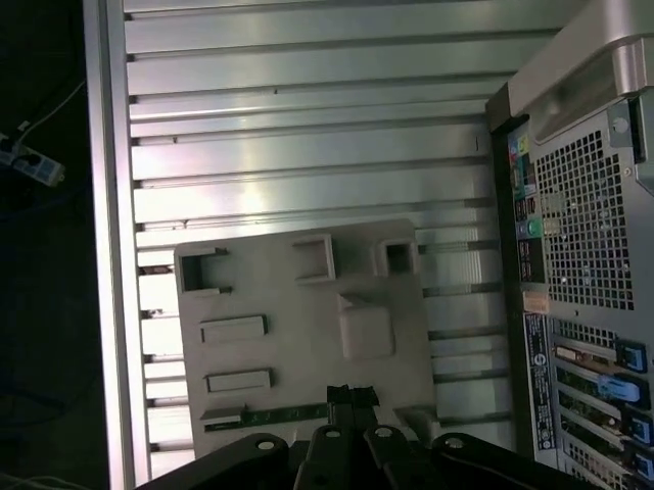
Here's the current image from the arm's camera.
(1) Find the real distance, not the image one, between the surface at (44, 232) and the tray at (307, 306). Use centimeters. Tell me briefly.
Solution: The distance of the surface at (44, 232) from the tray at (307, 306) is about 113.2 cm.
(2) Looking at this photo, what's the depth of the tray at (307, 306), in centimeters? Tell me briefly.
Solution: From the lens, the tray at (307, 306) is about 36.0 cm away.
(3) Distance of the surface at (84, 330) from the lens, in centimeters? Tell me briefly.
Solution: Along the camera's viewing axis, the surface at (84, 330) is 115.1 cm out.
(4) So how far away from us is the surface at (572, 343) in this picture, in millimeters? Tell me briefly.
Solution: The distance between the lens and the surface at (572, 343) is 315 mm.
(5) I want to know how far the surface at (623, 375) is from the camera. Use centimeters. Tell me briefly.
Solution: The z-distance from the camera to the surface at (623, 375) is 24.0 cm.
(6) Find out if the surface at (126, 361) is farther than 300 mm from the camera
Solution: yes
